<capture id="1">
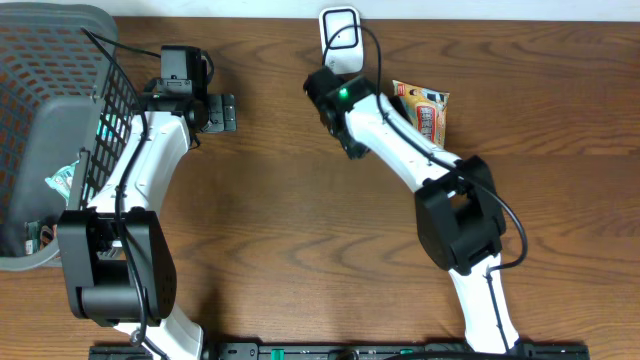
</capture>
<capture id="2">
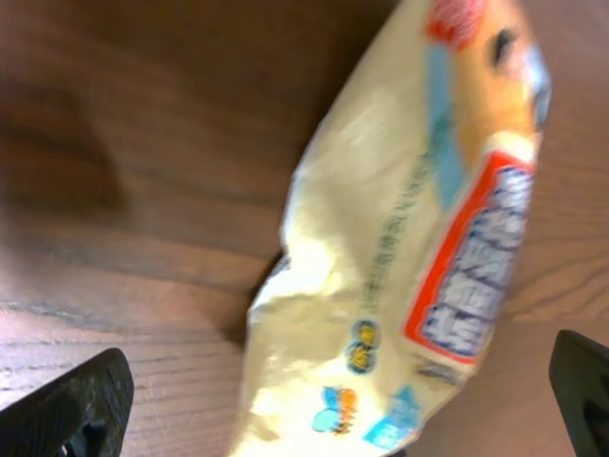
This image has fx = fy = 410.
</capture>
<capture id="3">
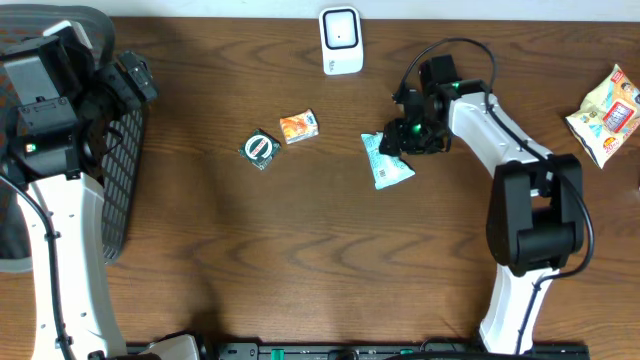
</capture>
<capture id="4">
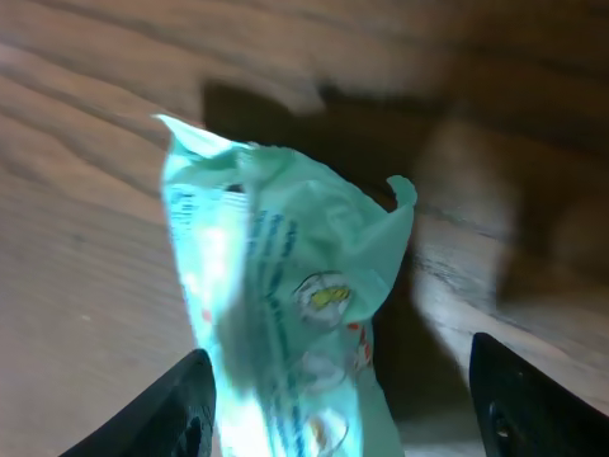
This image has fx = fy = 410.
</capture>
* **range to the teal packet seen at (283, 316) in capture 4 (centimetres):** 8.4
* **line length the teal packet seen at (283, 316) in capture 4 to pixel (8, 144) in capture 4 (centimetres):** 13.8
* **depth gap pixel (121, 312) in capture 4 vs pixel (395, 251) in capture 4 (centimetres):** 7.2
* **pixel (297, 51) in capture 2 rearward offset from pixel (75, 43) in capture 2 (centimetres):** 3.4
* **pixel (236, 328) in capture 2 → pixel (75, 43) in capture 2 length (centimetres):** 10.9
